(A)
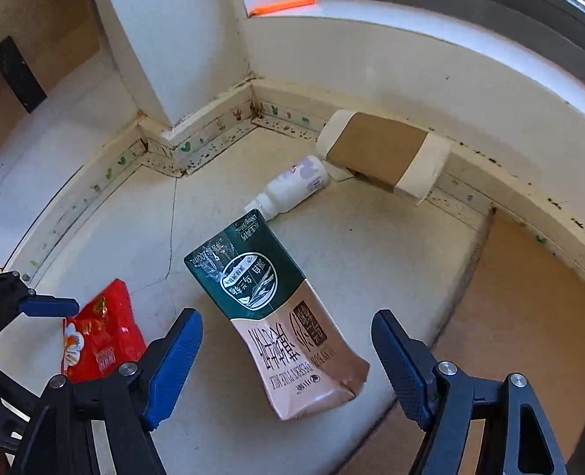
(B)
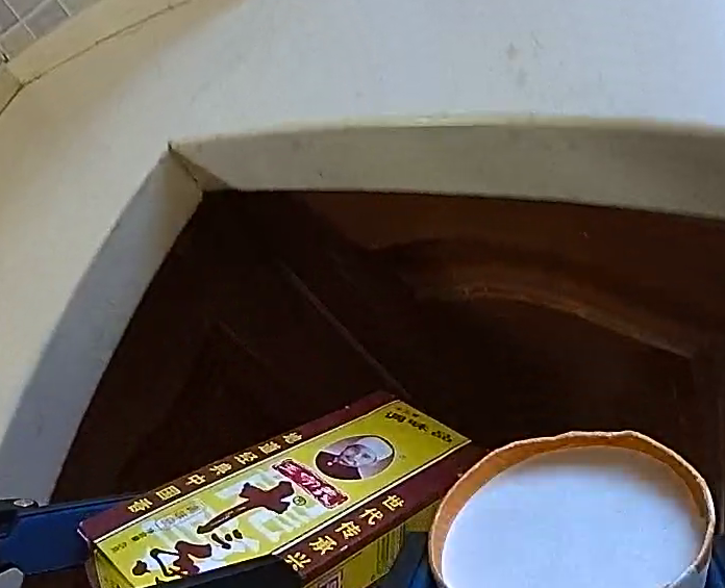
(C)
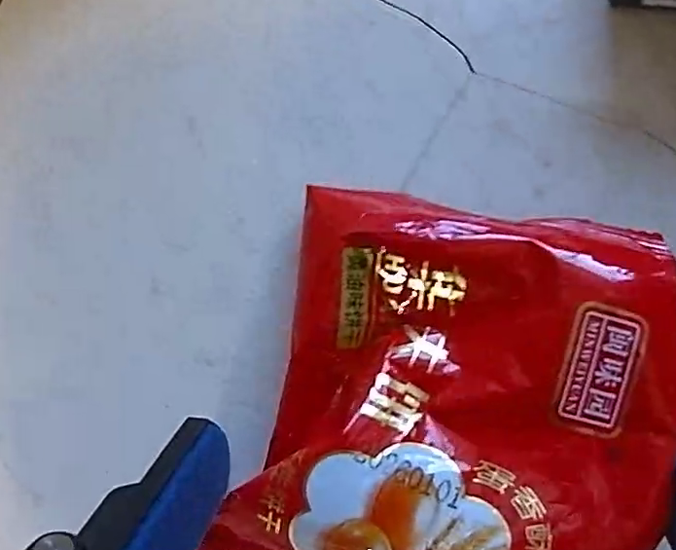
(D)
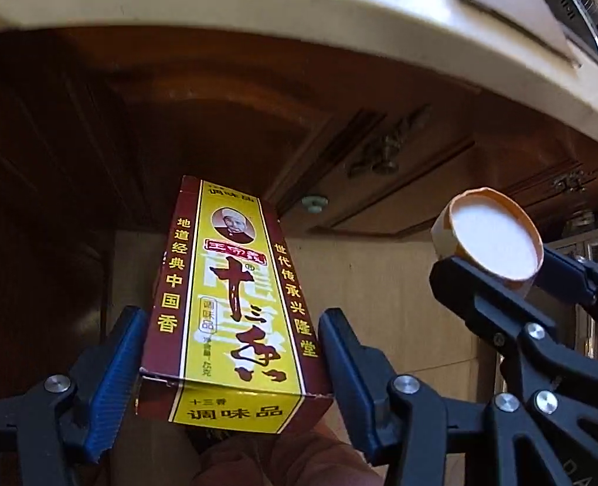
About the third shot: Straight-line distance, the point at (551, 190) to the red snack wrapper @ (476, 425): 6.6 cm.
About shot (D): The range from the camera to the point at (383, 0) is 16.5 cm.
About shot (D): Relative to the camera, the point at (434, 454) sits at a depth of 5.6 cm.
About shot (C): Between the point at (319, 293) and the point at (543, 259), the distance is 4.3 cm.
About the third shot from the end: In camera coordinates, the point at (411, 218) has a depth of 30.5 cm.
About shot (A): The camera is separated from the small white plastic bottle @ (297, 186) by 18.3 cm.
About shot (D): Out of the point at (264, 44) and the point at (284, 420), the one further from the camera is the point at (264, 44).
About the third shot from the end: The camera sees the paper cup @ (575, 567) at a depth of 9.8 cm.
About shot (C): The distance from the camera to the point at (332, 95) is 14.9 cm.
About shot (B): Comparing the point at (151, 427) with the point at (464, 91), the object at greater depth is the point at (151, 427).
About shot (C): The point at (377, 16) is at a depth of 15.2 cm.
